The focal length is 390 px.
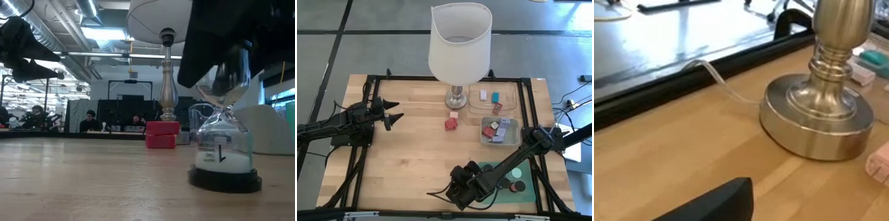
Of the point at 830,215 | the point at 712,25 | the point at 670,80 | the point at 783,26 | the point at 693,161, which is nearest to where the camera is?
the point at 830,215

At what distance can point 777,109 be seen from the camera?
41.0 centimetres

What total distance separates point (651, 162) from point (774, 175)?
0.109 metres

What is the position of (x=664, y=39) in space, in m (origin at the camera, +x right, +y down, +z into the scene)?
(-0.471, -0.458, 2.741)

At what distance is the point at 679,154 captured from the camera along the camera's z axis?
38.4 centimetres

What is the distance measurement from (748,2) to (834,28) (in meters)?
3.315

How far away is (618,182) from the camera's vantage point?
1.138 feet

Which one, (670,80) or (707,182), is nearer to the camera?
(707,182)

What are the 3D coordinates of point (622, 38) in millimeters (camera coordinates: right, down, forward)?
(-699, -440, 2653)

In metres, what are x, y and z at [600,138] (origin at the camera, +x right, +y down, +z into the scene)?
(-0.123, 0.026, 0.393)

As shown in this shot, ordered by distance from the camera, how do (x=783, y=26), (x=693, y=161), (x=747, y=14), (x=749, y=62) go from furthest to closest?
(x=747, y=14) > (x=783, y=26) > (x=749, y=62) > (x=693, y=161)

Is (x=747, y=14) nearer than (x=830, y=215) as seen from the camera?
No

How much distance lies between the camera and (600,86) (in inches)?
84.66

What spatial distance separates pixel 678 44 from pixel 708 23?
480mm

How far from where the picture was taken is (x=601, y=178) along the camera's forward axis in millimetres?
349

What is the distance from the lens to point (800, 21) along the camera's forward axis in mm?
682

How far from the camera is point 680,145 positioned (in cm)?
39.5

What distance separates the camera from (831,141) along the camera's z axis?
38.8 centimetres

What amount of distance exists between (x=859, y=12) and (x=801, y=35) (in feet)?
1.042

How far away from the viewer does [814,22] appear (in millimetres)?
383

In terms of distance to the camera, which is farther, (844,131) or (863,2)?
(844,131)

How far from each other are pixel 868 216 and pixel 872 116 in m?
0.129

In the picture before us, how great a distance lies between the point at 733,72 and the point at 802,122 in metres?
0.167
